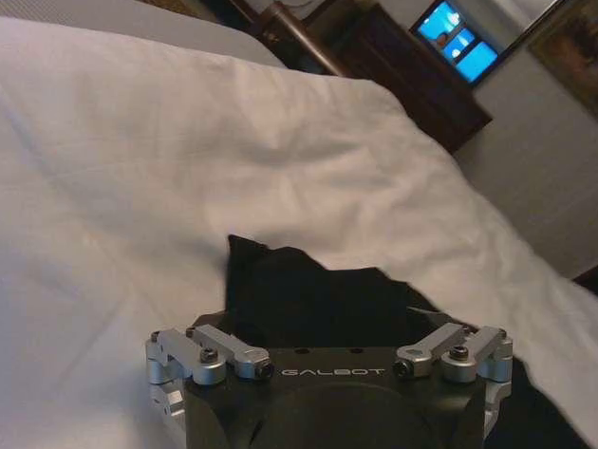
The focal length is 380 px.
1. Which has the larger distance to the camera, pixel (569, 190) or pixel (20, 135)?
pixel (569, 190)
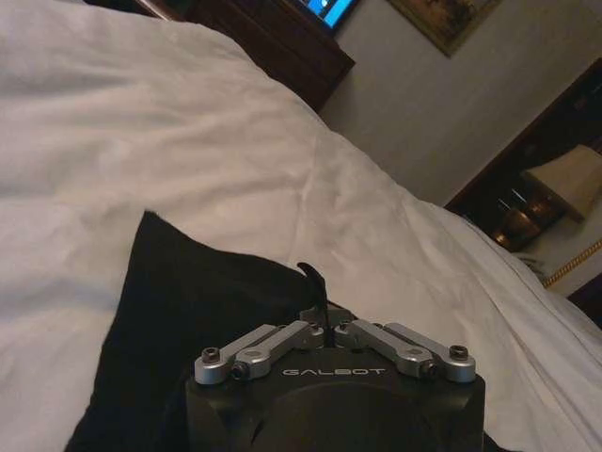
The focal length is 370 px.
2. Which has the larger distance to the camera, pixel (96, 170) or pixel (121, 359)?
pixel (96, 170)
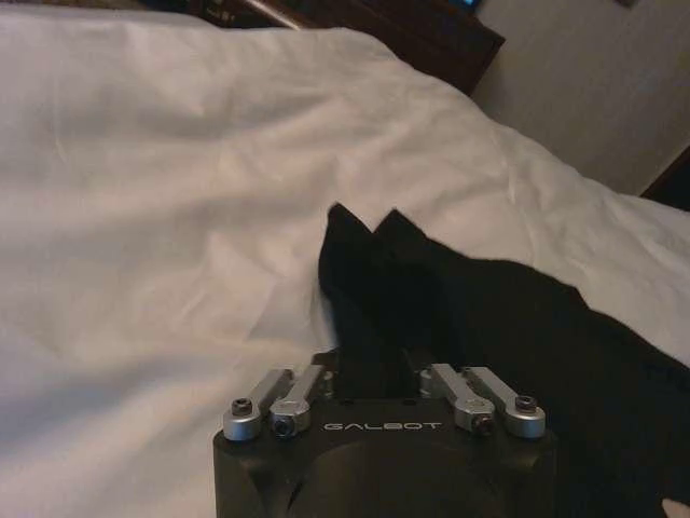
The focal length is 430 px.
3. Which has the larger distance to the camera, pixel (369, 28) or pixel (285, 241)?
pixel (369, 28)
